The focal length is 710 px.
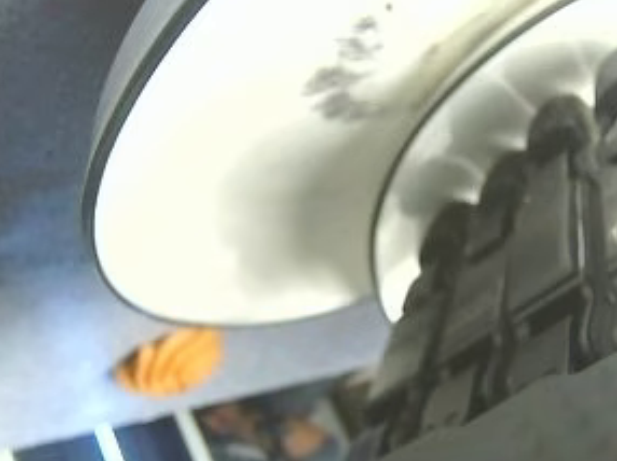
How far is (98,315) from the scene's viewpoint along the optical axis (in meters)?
0.23

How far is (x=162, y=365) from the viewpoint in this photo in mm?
274

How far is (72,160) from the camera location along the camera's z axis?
156 millimetres

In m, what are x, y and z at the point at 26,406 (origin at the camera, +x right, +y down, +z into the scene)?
(-0.102, 0.065, 0.269)

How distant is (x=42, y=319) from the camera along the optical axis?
21.4 cm

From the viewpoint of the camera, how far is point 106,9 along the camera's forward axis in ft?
0.41

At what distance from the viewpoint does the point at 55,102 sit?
139 millimetres

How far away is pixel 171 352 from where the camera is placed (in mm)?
272

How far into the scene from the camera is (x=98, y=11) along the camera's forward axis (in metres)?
0.13

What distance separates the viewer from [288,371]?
15.83 inches
